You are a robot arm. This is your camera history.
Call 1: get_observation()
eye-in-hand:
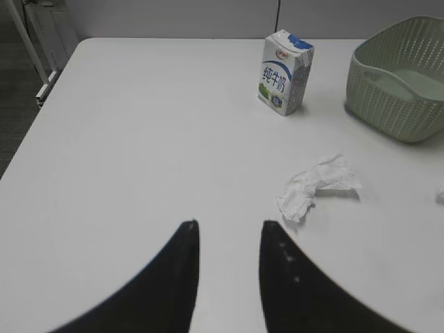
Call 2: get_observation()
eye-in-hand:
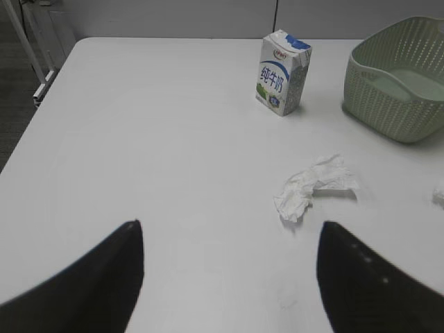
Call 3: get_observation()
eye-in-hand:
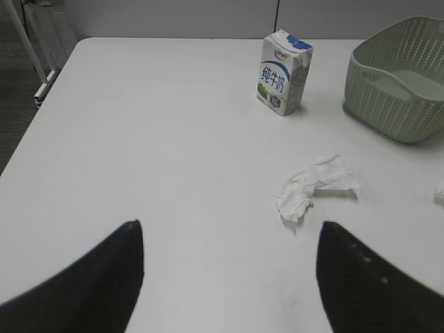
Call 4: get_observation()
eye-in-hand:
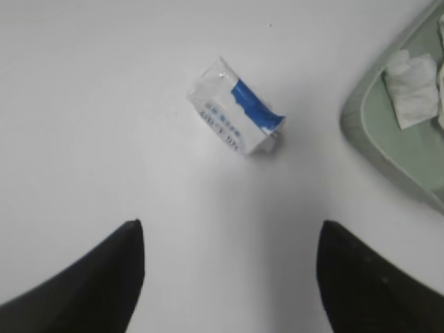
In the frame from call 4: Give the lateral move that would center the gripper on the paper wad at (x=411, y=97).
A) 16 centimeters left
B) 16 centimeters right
B
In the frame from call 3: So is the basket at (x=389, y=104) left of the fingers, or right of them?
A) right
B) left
A
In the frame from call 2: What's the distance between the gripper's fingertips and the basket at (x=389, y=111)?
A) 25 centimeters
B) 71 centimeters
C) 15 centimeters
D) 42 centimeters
D
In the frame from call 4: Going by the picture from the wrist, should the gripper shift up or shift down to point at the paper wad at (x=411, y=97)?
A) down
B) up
B
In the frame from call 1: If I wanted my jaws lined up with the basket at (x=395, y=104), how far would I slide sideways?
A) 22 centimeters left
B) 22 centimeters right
B
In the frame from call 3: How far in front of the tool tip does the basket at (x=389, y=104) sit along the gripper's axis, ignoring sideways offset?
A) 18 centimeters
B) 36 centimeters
B
